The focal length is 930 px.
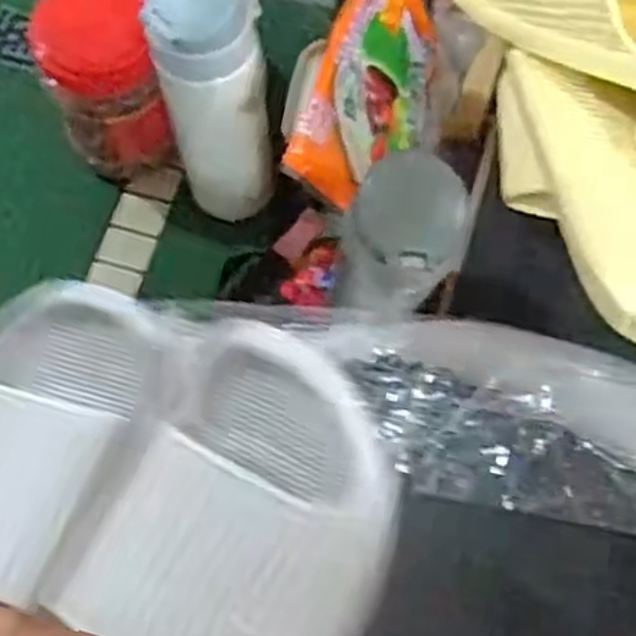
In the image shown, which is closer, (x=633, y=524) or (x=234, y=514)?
(x=234, y=514)

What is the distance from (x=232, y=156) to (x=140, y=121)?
3.72 inches

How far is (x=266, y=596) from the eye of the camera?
1.286 ft

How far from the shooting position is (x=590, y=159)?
54.7 centimetres

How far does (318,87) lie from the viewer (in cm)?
56.2

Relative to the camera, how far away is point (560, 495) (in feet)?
1.77

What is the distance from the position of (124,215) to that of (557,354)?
1.234 feet

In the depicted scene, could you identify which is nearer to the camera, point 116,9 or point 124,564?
point 124,564

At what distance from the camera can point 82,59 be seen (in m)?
0.66

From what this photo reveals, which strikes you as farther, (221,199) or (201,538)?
(221,199)

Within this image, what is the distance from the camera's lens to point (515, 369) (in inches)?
21.57

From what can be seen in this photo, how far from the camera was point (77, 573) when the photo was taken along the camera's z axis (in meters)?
0.40

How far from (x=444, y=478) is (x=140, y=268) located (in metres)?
0.31

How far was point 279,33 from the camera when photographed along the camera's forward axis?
83.1cm

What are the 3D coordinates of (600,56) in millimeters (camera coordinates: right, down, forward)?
(178, -165, 578)

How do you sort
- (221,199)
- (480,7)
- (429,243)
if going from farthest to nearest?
(221,199) > (480,7) > (429,243)

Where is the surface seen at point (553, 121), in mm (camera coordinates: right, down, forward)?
(144, -120, 562)

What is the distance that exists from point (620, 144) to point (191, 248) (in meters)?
0.34

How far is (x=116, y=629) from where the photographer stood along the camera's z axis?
38.7cm

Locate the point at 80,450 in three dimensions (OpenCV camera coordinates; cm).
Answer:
(-10.7, 5.9, 42.6)

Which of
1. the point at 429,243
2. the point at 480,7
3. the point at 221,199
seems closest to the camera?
the point at 429,243

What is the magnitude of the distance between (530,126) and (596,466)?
209 mm

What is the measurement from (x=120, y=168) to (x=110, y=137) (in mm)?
31
